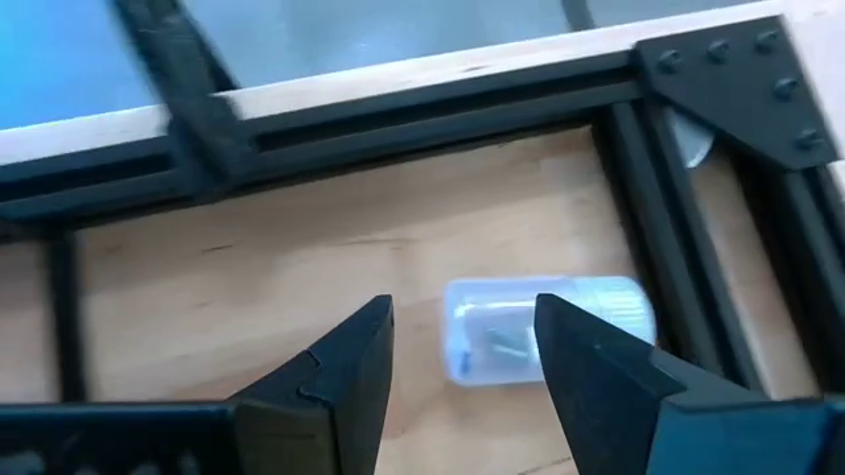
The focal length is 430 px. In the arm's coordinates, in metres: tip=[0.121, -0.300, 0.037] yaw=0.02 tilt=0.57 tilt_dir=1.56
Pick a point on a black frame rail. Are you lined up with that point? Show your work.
Black frame rail: pixel (720, 71)
Where the gripper would land: (461, 315)
Error right in the image ≈ 0.098 m
Error up in the image ≈ 0.089 m
Image right, in the arm's axes = (cos(yaw), sin(yaw)) = (cos(0.02), sin(0.02)) = (1.000, 0.020)
Image up, in the arm's axes = (-sin(yaw), cos(yaw)) = (-0.020, 1.000)
Move = error right × image right + error up × image up = 0.098 × (1.000, 0.020) + 0.089 × (-0.020, 1.000) = (0.096, 0.091) m
Target = tip + move = (0.121, -0.300) + (0.096, 0.091) = (0.217, -0.209) m
Length of the move = √(0.096² + 0.091²) = 0.132 m
Lined up (within 0.02 m)? 0.132 ≥ 0.02, so no
